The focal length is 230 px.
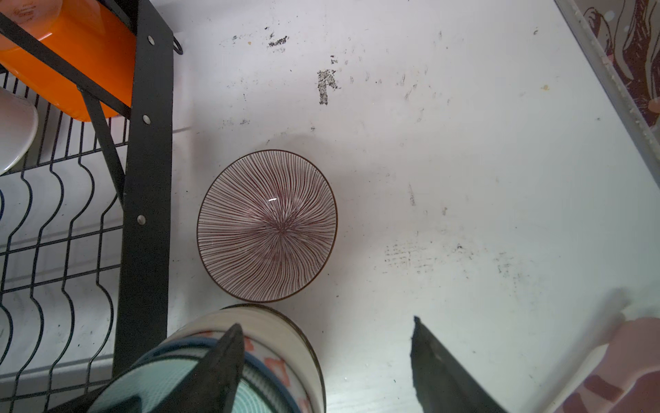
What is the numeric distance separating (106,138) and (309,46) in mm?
234

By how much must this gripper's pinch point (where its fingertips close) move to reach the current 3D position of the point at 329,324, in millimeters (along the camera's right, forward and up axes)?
(2, 119, -54)

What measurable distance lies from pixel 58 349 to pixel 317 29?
0.44 m

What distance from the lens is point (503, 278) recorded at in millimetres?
208

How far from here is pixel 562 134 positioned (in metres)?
0.23

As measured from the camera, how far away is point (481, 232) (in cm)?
21.9

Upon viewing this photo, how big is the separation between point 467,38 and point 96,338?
50.5 centimetres

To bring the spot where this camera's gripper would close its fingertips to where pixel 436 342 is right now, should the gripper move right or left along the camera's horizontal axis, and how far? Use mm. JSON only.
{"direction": "right", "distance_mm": 38}

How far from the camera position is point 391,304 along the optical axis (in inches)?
8.35

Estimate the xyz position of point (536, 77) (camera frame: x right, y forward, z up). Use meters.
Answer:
(0.227, 0.252, 0.128)

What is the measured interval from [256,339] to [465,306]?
17.9 cm

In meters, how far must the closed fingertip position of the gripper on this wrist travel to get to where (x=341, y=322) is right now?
0.13

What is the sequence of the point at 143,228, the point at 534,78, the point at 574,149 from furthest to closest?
the point at 534,78, the point at 574,149, the point at 143,228

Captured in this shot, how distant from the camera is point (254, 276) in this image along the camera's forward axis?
0.20 meters

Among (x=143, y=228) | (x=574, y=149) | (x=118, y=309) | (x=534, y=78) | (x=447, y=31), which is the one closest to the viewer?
(x=118, y=309)

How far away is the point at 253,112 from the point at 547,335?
353 millimetres

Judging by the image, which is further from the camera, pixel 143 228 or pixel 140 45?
pixel 140 45

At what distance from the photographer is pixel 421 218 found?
22.8 centimetres

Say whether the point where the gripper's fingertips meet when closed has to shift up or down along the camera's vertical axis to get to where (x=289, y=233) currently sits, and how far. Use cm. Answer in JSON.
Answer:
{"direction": "up", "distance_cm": 2.3}

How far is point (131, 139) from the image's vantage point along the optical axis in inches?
8.04

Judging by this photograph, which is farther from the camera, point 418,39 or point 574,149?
point 418,39

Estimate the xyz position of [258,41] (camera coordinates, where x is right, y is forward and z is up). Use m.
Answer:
(-0.093, 0.307, 0.200)

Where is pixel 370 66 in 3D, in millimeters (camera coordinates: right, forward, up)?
(50, 279, 153)

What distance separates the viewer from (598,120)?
234 mm

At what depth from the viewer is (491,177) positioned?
0.23 m

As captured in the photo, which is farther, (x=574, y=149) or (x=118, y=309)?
(x=574, y=149)

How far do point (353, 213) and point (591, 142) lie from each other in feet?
0.80
